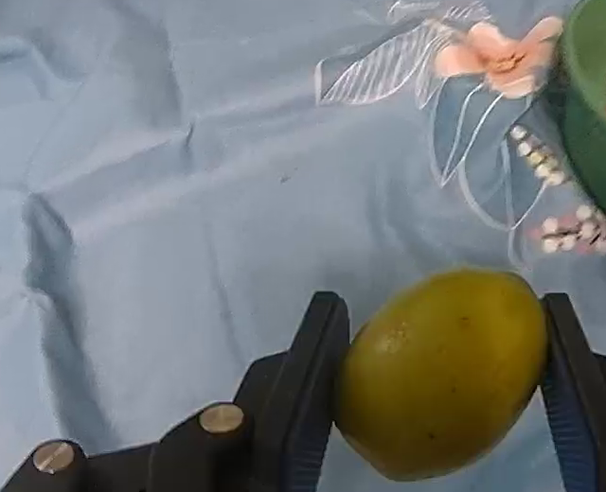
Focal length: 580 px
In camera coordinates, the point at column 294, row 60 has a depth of 0.387 m.
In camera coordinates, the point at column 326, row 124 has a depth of 0.356 m.
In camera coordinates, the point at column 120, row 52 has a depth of 0.388 m.
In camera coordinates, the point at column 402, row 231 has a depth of 0.313 m.
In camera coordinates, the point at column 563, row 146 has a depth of 0.285 m.
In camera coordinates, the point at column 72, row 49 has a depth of 0.434 m.
